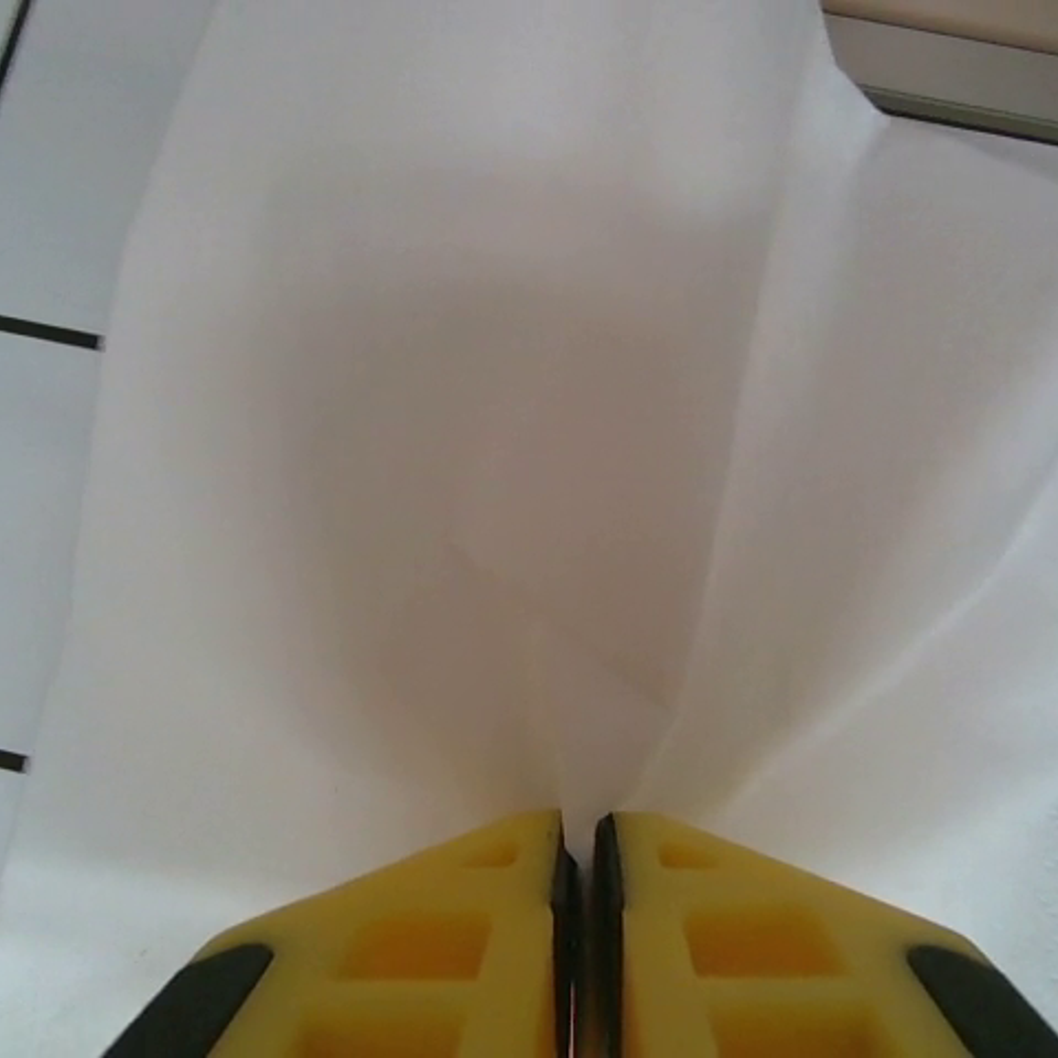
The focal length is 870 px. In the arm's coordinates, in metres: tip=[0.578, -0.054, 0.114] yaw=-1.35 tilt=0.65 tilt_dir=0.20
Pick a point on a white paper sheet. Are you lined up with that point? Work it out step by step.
White paper sheet: pixel (538, 397)
Spot straight below the gripper: (580, 774)
Gap right in the image ≈ -0.009 m
Gap up in the image ≈ 0.082 m
Image right, in the arm's axes = (cos(yaw), sin(yaw)) = (cos(-1.35), sin(-1.35)) = (0.219, -0.976)
Image up, in the arm's axes = (-sin(yaw), cos(yaw)) = (0.976, 0.219)
Move = gap right × image right + gap up × image up = -0.009 × (0.219, -0.976) + 0.082 × (0.976, 0.219) = (0.078, 0.027) m
New position = tip + move = (0.578, -0.054) + (0.078, 0.027) = (0.656, -0.027) m
Distance to move = √(0.078² + 0.027²) = 0.083 m
Lined up (within 0.02 m)? 0.083 ≥ 0.02, so no
